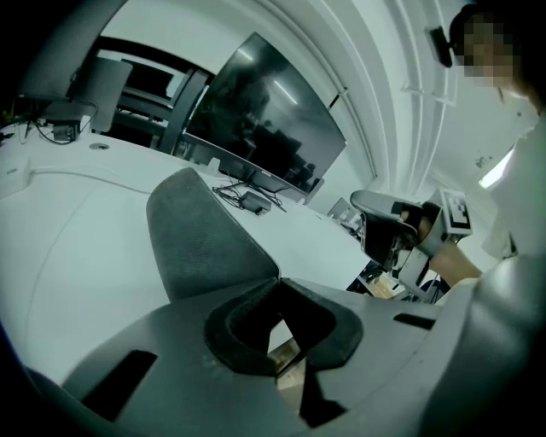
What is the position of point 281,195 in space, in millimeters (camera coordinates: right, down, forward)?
(39, -141, 770)

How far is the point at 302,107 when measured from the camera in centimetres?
35.6

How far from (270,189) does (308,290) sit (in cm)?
66.5

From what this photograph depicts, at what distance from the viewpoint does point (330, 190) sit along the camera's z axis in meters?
1.50

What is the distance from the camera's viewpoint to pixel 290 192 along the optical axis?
0.79 metres

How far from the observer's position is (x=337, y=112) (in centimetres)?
85.2

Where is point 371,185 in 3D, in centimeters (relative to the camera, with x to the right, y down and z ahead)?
(175.6, -59.2, 197.7)

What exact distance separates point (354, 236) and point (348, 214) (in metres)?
0.27

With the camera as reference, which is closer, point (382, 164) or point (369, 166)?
point (382, 164)

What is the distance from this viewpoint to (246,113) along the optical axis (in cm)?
30.9

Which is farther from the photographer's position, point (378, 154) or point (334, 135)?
point (378, 154)

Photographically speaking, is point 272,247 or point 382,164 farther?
point 382,164

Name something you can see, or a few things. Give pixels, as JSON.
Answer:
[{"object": "mat", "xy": [201, 235]}]

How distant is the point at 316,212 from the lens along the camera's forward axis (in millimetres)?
1050

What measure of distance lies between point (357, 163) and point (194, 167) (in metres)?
1.79

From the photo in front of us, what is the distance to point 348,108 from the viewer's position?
33.75 inches

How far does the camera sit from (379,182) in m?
1.89

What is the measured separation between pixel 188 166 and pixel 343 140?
0.69 meters
